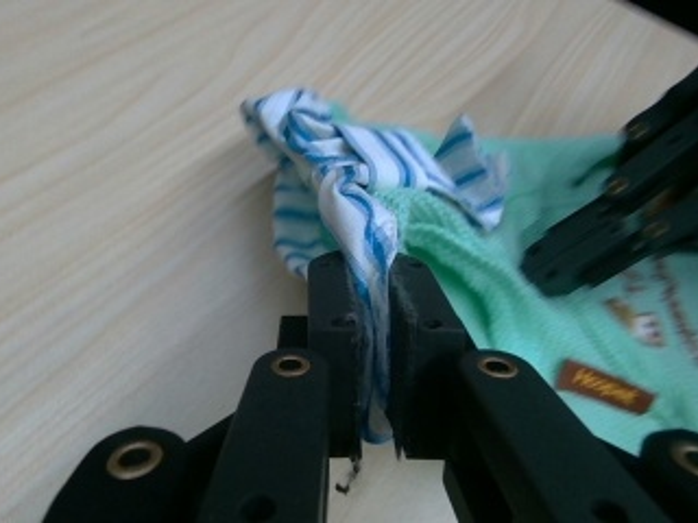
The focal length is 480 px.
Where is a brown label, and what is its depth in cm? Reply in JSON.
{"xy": [581, 380], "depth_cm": 17.1}
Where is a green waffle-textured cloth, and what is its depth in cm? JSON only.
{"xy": [677, 327], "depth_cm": 18.9}
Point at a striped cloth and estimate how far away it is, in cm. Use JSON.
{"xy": [350, 223], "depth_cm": 10.2}
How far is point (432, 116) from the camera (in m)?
0.251
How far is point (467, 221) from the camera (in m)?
0.178
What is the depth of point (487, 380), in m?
0.068
